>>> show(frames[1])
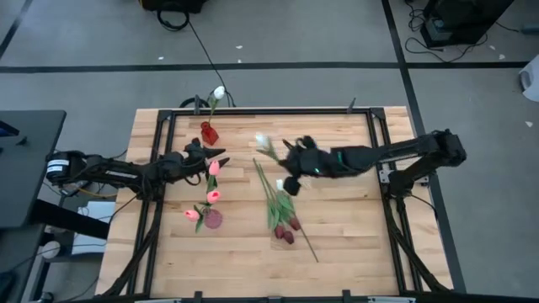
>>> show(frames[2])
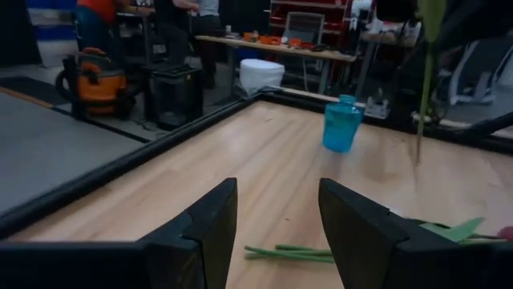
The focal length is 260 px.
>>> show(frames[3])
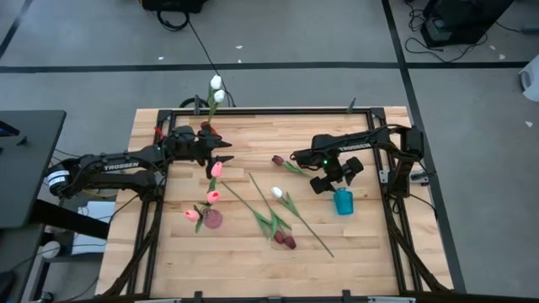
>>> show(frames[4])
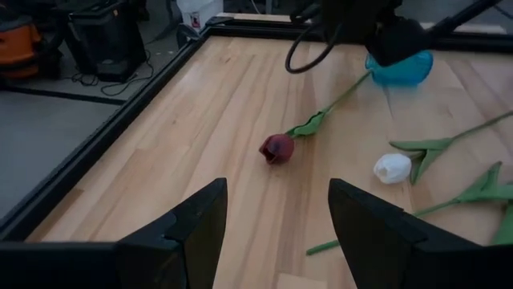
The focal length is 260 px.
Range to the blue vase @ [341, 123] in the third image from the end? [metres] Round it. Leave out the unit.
0.46

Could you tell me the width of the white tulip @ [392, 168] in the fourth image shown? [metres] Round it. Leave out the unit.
0.04

